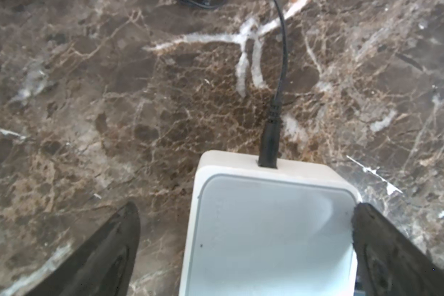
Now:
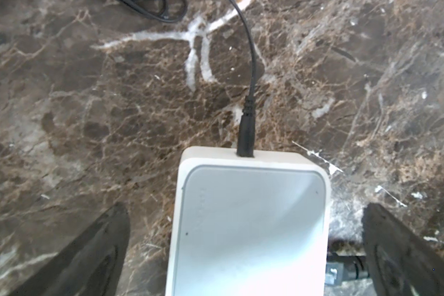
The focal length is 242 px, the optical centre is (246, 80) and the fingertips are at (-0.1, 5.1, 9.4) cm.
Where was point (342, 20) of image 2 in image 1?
[409, 23]
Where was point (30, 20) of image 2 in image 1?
[86, 20]
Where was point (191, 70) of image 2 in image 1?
[242, 75]
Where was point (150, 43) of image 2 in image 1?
[201, 46]
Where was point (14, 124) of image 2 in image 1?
[71, 124]
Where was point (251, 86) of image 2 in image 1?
[304, 94]
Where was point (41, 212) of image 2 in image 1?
[93, 211]
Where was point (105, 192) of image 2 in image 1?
[153, 196]
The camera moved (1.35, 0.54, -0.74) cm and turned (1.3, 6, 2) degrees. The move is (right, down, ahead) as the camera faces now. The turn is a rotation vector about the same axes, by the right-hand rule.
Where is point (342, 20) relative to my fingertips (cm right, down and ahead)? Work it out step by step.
Match in image 1: (409, 23)
Lens distortion: small
With the camera's turn undone = (409, 23) rotated by (-1.3, -6, -2) degrees = (372, 27)
Parallax in x = 372 − 342 = 30 px
Pixels from centre = 372 − 246 = 126 px
Depth = (focal length × move right − pixels from centre × move ahead) ÷ parallax = (242 × 1.35 − 126 × (-0.74)) ÷ 30 = (326.7 − (-93.24)) ÷ 30 = 419.94 ÷ 30 = 14.0 cm
Right of the camera ≈ 5.6 cm
Down from the camera ≈ -3.3 cm
From the fingertips = (right, down, depth) − fingertips = (5.6, -3.3, 14.0) − (-0.1, 5.1, 9.4) = (5.7, -8.4, 4.6) cm
Between the fingers? no
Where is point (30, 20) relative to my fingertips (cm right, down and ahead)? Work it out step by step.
Match in image 1: (86, 20)
Lens distortion: small
With the camera's turn undone = (86, 20) rotated by (-1.3, -6, -2) degrees = (46, 28)
Parallax in x = 46 − 30 = 16 px
Pixels from centre = 46 − 246 = -200 px
Depth = (focal length × move right − pixels from centre × move ahead) ÷ parallax = (242 × 1.35 − (-200) × (-0.74)) ÷ 16 = (326.7 − 148) ÷ 16 = 178.7 ÷ 16 = 11.2 cm
Right of the camera ≈ -10.0 cm
Down from the camera ≈ -2.6 cm
From the fingertips = (right, down, depth) − fingertips = (-10.0, -2.6, 11.2) − (-0.1, 5.1, 9.4) = (-9.9, -7.7, 1.8) cm
Between the fingers? no
